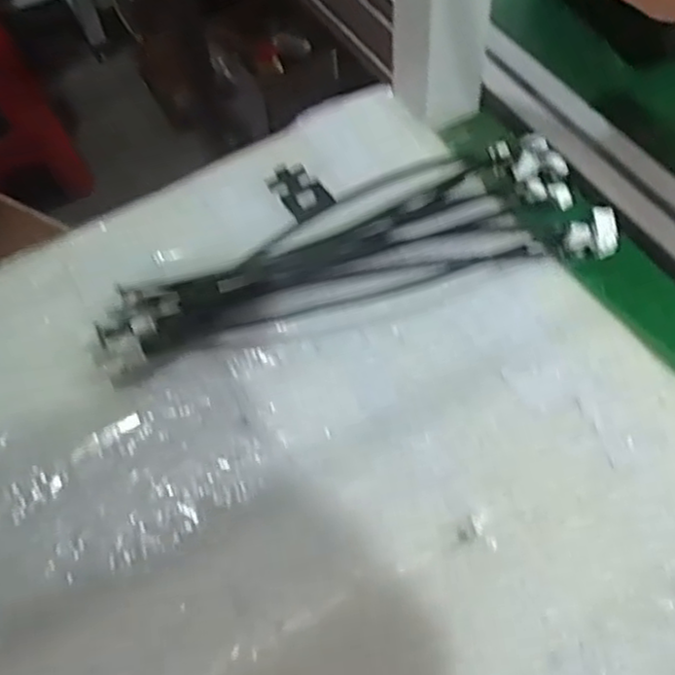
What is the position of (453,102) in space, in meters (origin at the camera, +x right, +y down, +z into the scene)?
(0.068, -0.137, 0.432)

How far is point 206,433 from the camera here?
334 millimetres

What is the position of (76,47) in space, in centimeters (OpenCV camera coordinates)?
(-64.9, -72.1, 183.1)

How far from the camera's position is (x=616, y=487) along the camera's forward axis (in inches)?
12.21

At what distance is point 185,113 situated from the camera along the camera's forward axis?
1.498 meters

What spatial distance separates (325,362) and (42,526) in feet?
0.470

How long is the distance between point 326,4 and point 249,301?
36.1 centimetres

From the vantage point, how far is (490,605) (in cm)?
28.6

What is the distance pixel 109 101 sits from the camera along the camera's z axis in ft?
5.686

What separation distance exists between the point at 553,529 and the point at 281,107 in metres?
1.227

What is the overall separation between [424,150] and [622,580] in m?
0.254

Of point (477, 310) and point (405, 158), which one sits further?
point (405, 158)

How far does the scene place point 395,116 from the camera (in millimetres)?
441

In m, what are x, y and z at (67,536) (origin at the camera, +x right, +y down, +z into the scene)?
(-0.114, 0.084, 0.313)

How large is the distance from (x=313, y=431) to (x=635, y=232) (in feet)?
0.669

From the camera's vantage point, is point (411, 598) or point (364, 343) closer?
point (411, 598)

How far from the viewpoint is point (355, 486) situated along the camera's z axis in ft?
1.035

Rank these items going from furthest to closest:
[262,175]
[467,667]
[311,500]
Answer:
[262,175] → [311,500] → [467,667]

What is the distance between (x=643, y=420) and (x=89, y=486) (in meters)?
0.245

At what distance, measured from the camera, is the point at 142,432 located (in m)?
0.338

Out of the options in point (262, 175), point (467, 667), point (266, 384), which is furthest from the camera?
point (262, 175)

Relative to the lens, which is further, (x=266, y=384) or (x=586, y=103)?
(x=586, y=103)

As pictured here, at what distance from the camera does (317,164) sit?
42.8 cm
